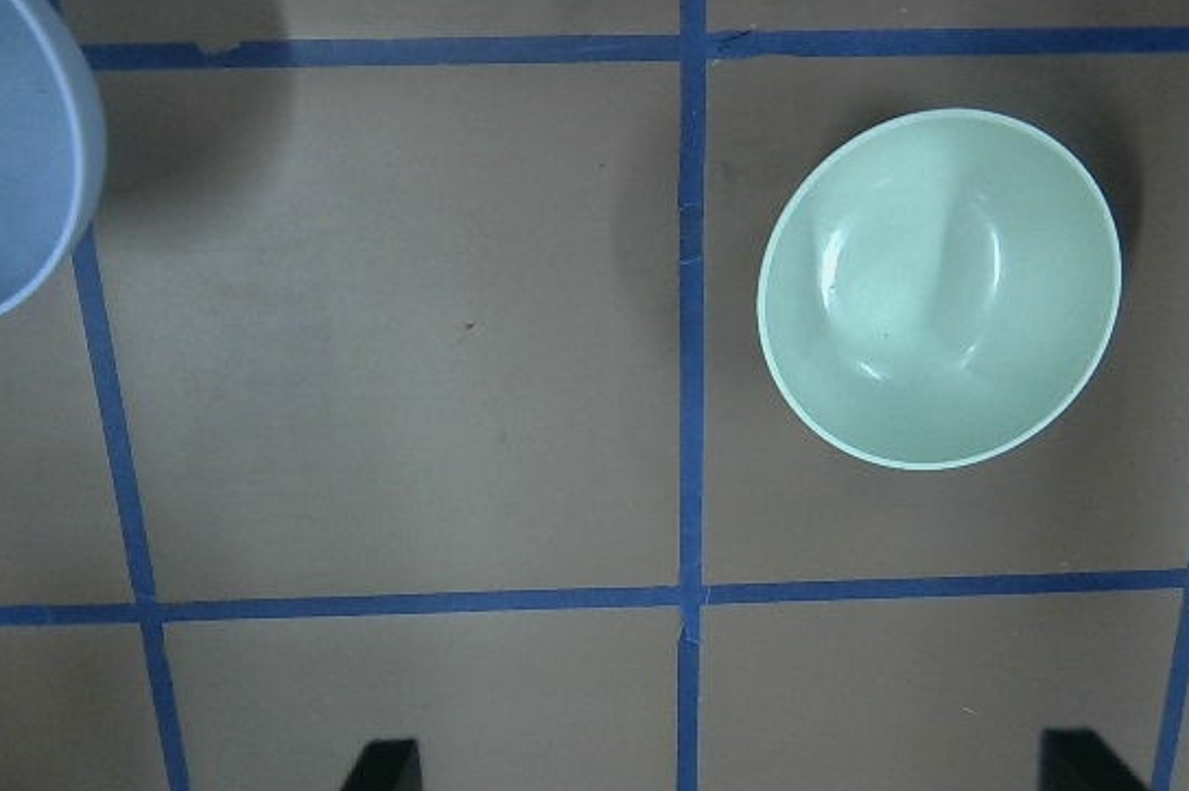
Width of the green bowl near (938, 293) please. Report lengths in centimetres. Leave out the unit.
13.4
